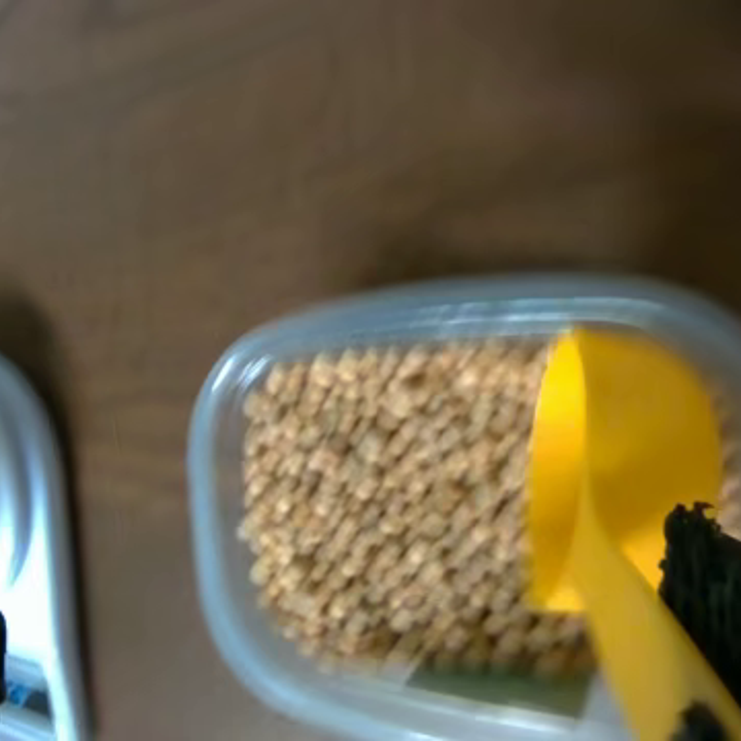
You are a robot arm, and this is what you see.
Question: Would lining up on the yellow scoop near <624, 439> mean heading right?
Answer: Yes

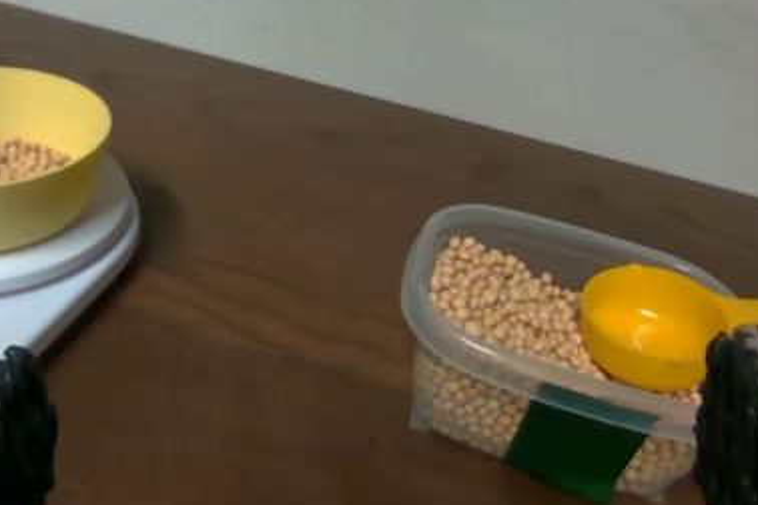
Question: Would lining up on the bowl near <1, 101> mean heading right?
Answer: No

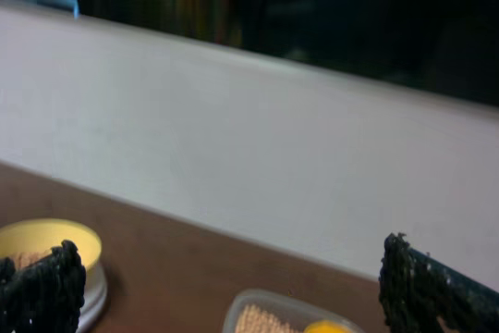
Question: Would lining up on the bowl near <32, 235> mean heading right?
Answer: No

